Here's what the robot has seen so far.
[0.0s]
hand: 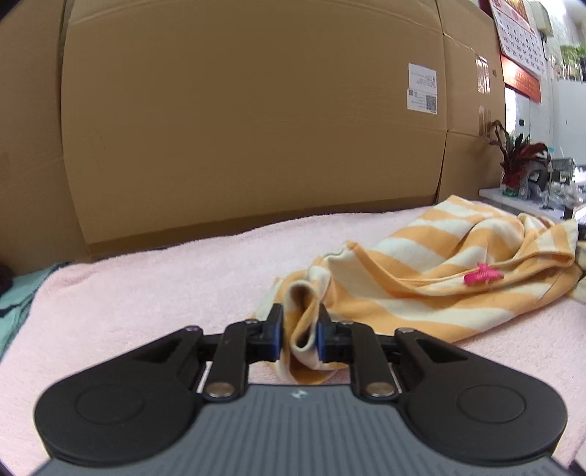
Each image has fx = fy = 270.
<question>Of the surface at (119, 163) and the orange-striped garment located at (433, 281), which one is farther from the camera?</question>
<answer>Farther: the surface at (119, 163)</answer>
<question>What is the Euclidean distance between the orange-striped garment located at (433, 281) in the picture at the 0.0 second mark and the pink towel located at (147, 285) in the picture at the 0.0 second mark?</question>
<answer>27.7 cm or so.</answer>
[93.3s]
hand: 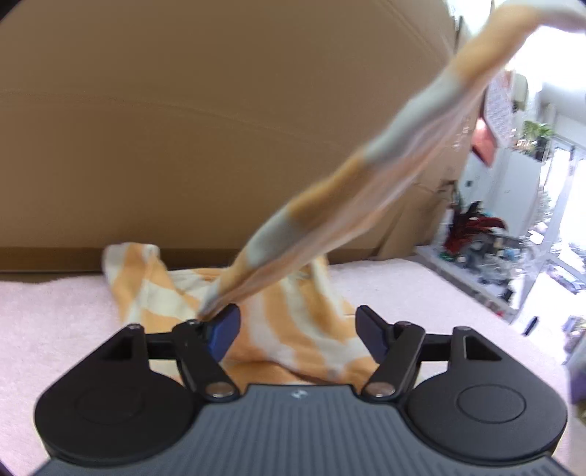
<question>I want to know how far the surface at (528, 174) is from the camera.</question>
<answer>Depth: 83.2 cm.</answer>
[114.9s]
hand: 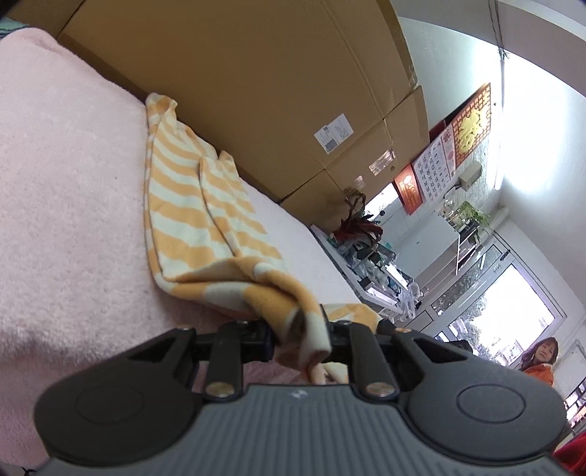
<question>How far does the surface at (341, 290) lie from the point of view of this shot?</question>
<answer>About 54.3 cm from the camera.</answer>
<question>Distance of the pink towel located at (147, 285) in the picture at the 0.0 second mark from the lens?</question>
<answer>It's 26.1 cm away.</answer>
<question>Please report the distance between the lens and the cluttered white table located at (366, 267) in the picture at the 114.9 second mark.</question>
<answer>I'd say 85.3 cm.</answer>
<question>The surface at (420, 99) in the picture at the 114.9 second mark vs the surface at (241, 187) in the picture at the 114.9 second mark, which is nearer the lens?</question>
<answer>The surface at (241, 187) in the picture at the 114.9 second mark, I think.</answer>
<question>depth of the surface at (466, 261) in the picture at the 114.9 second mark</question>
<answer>Roughly 184.2 cm from the viewpoint.</answer>
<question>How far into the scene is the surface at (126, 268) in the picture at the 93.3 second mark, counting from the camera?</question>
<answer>About 19.2 cm.</answer>
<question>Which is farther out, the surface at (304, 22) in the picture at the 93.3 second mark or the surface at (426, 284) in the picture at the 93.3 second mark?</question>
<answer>The surface at (426, 284) in the picture at the 93.3 second mark is further away.</answer>
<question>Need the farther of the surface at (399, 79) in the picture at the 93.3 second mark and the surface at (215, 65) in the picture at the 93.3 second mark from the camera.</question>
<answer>The surface at (399, 79) in the picture at the 93.3 second mark is further.</answer>
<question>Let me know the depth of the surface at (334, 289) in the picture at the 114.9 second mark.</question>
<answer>49.8 cm or so.</answer>
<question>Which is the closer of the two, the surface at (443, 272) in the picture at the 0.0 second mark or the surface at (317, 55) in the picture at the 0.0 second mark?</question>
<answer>The surface at (443, 272) in the picture at the 0.0 second mark, it seems.</answer>
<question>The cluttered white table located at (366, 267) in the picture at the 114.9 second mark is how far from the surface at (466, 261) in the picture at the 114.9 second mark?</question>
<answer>It's about 145.9 cm.</answer>
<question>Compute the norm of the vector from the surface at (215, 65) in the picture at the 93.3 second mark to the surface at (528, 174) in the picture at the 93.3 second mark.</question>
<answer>About 122.7 cm.</answer>
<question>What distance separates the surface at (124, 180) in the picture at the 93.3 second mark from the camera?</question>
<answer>The depth is 18.3 cm.</answer>
